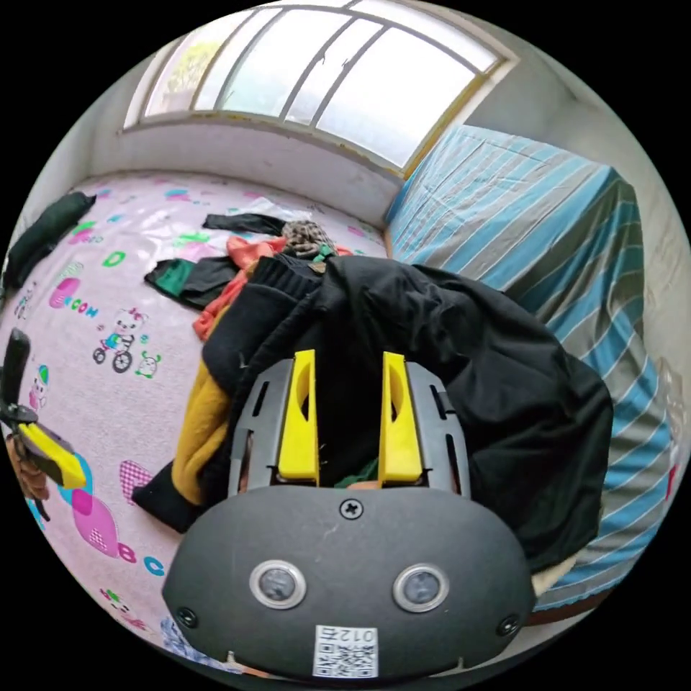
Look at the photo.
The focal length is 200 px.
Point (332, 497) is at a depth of 1.8 inches.
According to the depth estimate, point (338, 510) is 1.7 inches from the camera.
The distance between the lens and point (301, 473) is 2.2 inches.
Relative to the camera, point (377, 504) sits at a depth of 1.7 inches.
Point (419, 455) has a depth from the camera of 2.5 inches.
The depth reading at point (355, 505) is 1.8 inches.
